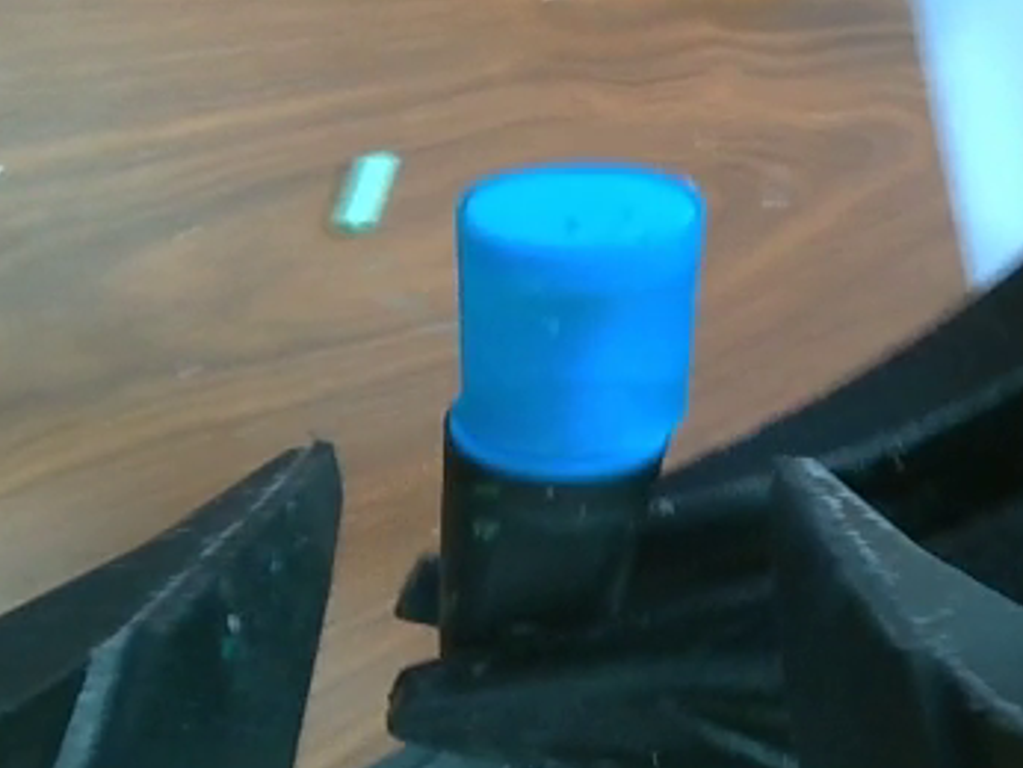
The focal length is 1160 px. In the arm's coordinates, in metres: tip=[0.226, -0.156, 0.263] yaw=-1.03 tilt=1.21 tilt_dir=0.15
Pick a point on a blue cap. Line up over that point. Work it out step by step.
Blue cap: pixel (578, 255)
Spot straight below the gripper: (549, 468)
Offset right in the picture ≈ -0.020 m, ignoring height (the point only appears right of the landing spot because of the viewpoint)
Offset up in the picture ≈ 0.020 m
Picture right, in the arm's axes = (cos(yaw), sin(yaw)) = (cos(-1.03), sin(-1.03)) = (0.515, -0.857)
Picture up, in the arm's axes = (-sin(yaw), cos(yaw)) = (0.857, 0.515)
Move = offset right × picture right + offset up × picture up = -0.020 × (0.515, -0.857) + 0.020 × (0.857, 0.515) = (0.007, 0.027) m
Goal = tip + move = (0.226, -0.156) + (0.007, 0.027) = (0.233, -0.129) m
Distance to move = √(0.007² + 0.027²) = 0.028 m
Lined up already (within 0.02 m)? 0.028 ≥ 0.02, so no
